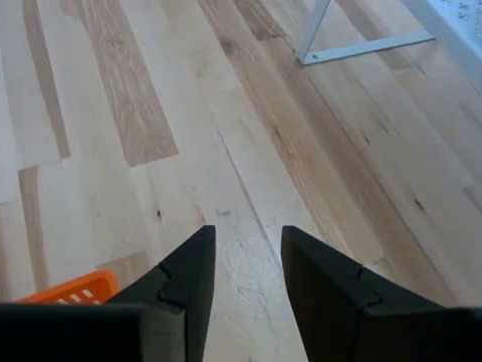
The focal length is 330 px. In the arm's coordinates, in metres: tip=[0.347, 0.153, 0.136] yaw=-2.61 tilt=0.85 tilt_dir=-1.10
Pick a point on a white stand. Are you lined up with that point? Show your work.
White stand: at (316, 56)
Spot straight below the gripper: (218, 303)
Gap right in the picture: about 0.110 m
Gap up in the picture: about 0.267 m
Picture right, in the arm's axes = (cos(yaw), sin(yaw)) = (cos(-2.61), sin(-2.61)) = (-0.862, -0.507)
Picture up, in the arm's axes = (-sin(yaw), cos(yaw)) = (0.507, -0.862)
Move = gap right * picture right + gap up * picture up = 0.110 * (-0.862, -0.507) + 0.267 * (0.507, -0.862) = (0.041, -0.286) m
Target = tip + move = (0.347, 0.153) + (0.041, -0.286) = (0.388, -0.133) m
Length of the move = sqrt(0.041^2 + (-0.286)^2) = 0.289 m
Lined up (within 0.02 m)? 0.289 >= 0.02, so no
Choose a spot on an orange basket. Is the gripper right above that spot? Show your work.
Orange basket: at (89, 290)
Spot straight below the gripper: (218, 303)
Gap right in the picture: about -0.081 m
Gap up in the picture: about 0.000 m
Picture right, in the arm's axes = (cos(yaw), sin(yaw)) = (cos(-2.61), sin(-2.61)) = (-0.862, -0.507)
Picture up, in the arm's axes = (-sin(yaw), cos(yaw)) = (0.507, -0.862)
Move = gap right * picture right + gap up * picture up = -0.081 * (-0.862, -0.507) + 0.000 * (0.507, -0.862) = (0.070, 0.041) m
Target = tip + move = (0.347, 0.153) + (0.070, 0.041) = (0.417, 0.194) m
Length of the move = sqrt(0.070^2 + 0.041^2) = 0.081 m
Lined up (within 0.02 m)? 0.081 >= 0.02, so no
